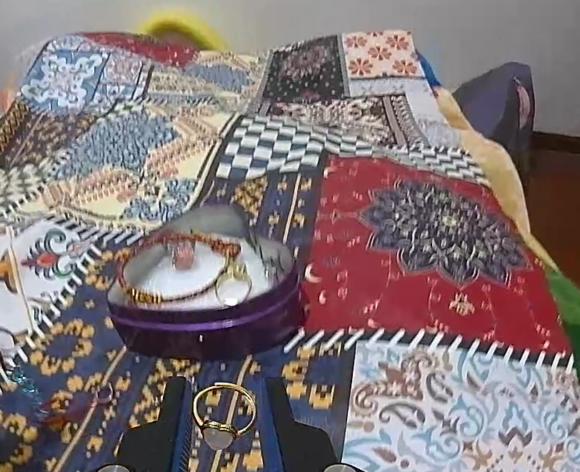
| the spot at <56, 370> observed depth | 21.2 cm |
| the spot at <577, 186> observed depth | 145.1 cm |
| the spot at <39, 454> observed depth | 16.7 cm |
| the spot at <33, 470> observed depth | 15.8 cm |
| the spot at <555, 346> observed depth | 20.4 cm |
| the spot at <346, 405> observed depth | 17.8 cm |
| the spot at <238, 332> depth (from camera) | 20.6 cm |
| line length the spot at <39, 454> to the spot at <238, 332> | 11.6 cm |
